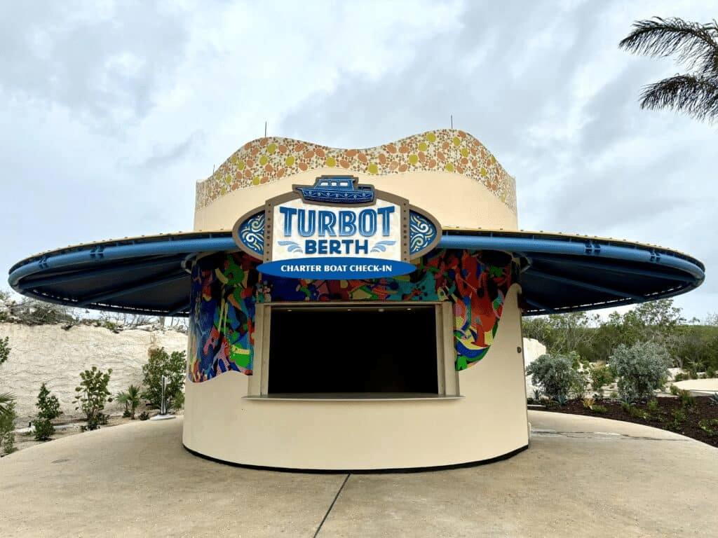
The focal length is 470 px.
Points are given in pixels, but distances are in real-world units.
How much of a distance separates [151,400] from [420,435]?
39.1 ft

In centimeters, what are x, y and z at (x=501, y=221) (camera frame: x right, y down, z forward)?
(252, -83, 834)

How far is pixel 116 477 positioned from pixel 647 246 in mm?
7541

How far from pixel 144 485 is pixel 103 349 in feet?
41.4

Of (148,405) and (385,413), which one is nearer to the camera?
(385,413)

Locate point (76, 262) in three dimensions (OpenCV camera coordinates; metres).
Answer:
(-3.67, -0.09, 6.13)

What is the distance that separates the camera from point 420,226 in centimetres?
542

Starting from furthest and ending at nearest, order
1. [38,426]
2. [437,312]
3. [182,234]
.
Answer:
[38,426] → [437,312] → [182,234]

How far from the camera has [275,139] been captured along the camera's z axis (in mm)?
7852

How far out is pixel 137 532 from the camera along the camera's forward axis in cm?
424

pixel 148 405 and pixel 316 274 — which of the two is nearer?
pixel 316 274

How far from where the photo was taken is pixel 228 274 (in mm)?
7277

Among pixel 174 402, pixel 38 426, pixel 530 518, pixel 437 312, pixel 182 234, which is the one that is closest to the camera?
pixel 530 518

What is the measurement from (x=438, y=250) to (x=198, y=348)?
168 inches

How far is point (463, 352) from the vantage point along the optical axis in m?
7.01

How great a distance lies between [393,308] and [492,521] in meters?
3.41

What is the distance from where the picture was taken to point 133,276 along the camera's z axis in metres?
8.85

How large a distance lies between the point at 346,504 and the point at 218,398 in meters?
2.99

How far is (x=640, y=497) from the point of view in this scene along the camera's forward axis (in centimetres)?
529

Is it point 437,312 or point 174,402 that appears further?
point 174,402

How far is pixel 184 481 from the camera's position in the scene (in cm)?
598

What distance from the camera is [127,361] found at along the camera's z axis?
16.9 m

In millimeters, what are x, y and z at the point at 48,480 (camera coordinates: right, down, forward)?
(-4022, 2743, 6113)
